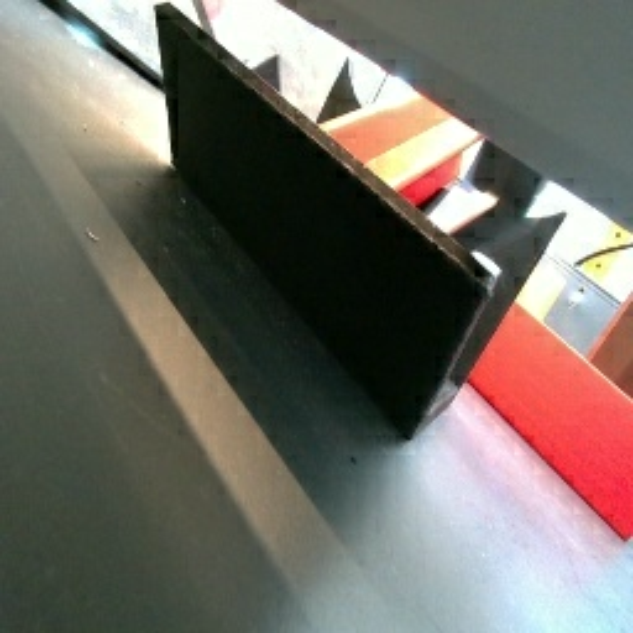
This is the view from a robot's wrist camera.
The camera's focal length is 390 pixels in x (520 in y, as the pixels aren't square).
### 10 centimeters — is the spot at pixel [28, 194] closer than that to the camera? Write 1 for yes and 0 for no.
1

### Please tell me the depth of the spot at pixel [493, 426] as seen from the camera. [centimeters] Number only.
20.0

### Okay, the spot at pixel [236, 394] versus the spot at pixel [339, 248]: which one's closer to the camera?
spot at pixel [236, 394]

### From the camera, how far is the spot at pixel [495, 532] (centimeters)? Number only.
9.7

